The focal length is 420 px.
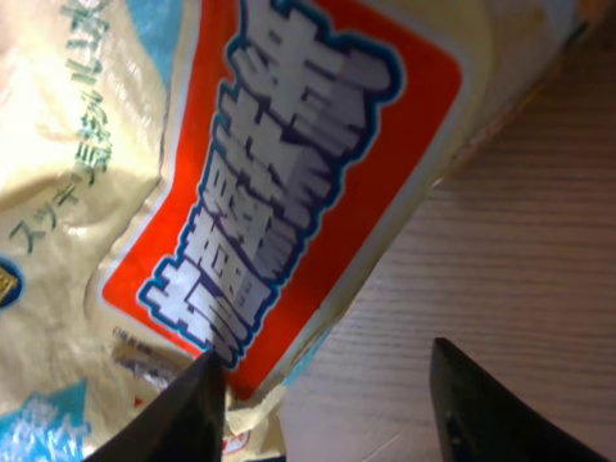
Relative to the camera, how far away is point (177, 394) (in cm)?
7.3

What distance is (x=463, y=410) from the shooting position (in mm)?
64

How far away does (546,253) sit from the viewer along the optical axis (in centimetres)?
12.9

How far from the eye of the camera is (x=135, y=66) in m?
0.09

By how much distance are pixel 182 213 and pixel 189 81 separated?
29 mm

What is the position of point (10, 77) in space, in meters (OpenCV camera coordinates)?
(-0.069, -0.036, 0.097)

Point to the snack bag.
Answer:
(232, 193)

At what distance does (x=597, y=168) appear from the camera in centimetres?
11.5

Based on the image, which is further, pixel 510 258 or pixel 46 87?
pixel 510 258

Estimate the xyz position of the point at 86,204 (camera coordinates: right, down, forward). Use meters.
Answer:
(-0.056, -0.007, 0.106)

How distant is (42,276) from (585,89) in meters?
0.15

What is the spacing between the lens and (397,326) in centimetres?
14.7

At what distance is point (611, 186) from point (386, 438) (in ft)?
0.42

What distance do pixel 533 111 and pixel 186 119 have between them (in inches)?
3.48

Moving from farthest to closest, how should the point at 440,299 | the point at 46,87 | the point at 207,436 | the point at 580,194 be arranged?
the point at 440,299 → the point at 580,194 → the point at 46,87 → the point at 207,436

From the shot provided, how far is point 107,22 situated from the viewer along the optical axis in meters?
0.09

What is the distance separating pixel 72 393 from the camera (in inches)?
4.57

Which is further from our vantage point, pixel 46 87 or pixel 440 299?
pixel 440 299
